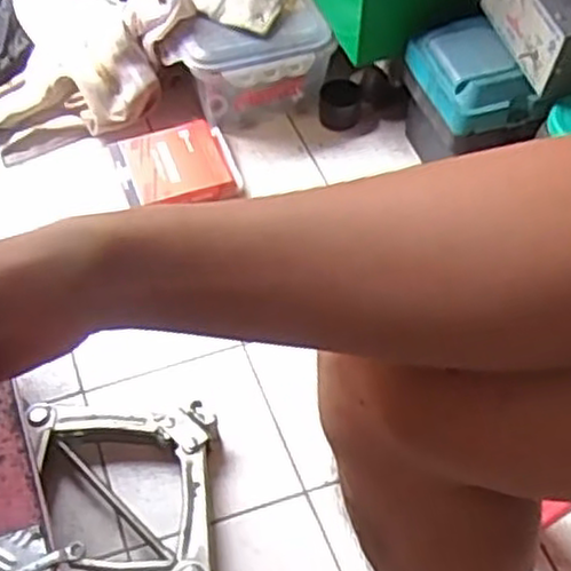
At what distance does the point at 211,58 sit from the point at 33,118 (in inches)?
10.74

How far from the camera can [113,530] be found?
797 millimetres

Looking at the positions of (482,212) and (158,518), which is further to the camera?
(158,518)

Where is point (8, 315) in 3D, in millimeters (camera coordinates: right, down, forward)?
(-109, 12, 305)

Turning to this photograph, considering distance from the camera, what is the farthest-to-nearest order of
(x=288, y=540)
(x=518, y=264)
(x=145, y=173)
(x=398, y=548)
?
(x=145, y=173), (x=288, y=540), (x=398, y=548), (x=518, y=264)

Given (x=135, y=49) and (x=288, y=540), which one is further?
(x=135, y=49)

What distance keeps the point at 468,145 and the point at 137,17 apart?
0.463m

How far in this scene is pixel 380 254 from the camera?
1.006ft

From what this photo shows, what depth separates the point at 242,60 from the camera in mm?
1041

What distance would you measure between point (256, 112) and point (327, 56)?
0.121 meters

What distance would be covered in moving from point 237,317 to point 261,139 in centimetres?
84.7

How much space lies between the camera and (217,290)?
314mm

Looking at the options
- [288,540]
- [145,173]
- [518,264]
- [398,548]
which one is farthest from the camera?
[145,173]

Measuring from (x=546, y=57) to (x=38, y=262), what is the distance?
2.468 ft

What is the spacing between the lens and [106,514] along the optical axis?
805 millimetres

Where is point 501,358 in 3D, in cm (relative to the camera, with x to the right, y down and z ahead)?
(8.2, 2.9, 31.7)

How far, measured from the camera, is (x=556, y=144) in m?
0.322

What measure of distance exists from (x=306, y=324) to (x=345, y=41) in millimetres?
823

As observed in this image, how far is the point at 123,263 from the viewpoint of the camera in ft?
1.013

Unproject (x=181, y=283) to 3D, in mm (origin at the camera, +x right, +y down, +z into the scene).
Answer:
(-42, -1, 313)

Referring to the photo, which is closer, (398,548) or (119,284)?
(119,284)

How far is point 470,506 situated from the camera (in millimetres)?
424

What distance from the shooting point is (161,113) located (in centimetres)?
114.8
